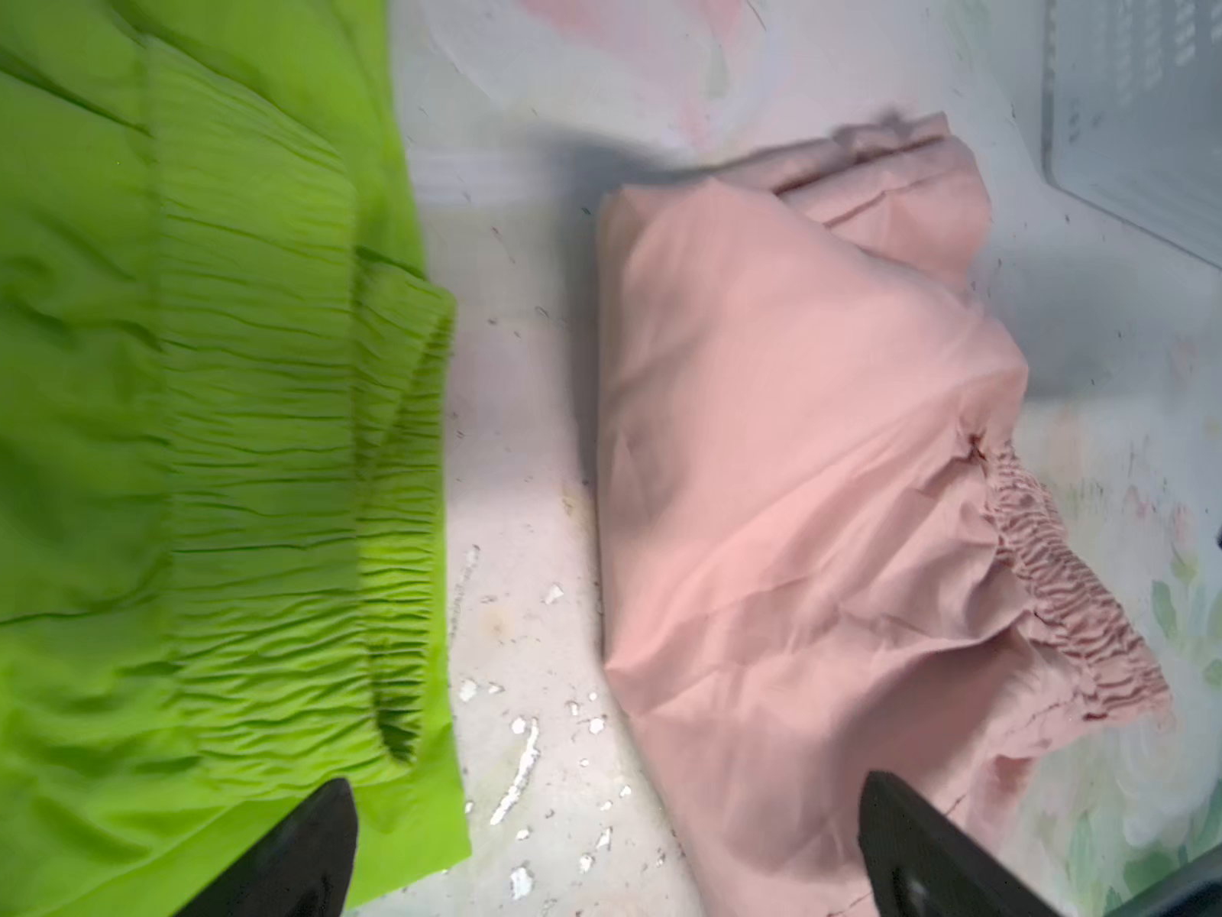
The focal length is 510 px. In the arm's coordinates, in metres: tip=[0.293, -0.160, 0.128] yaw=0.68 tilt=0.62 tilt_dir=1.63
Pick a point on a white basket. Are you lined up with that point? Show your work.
White basket: at (1197, 128)
Going straight down, the gripper lands at: (486, 641)
Error right in the picture ~ 0.350 m
Error up in the picture ~ 0.233 m
Picture right, in the arm's axes = (cos(yaw), sin(yaw)) = (cos(0.68), sin(0.68)) = (0.778, 0.629)
Picture up, in the arm's axes = (-sin(yaw), cos(yaw)) = (-0.629, 0.778)
Move = error right * picture right + error up * picture up = 0.350 * (0.778, 0.629) + 0.233 * (-0.629, 0.778) = (0.126, 0.401) m
Target = tip + move = (0.293, -0.160) + (0.126, 0.401) = (0.419, 0.241) m
Distance to move = sqrt(0.126**2 + 0.401**2) = 0.420 m
Lined up (within 0.02 m)? 0.420 >= 0.02, so no
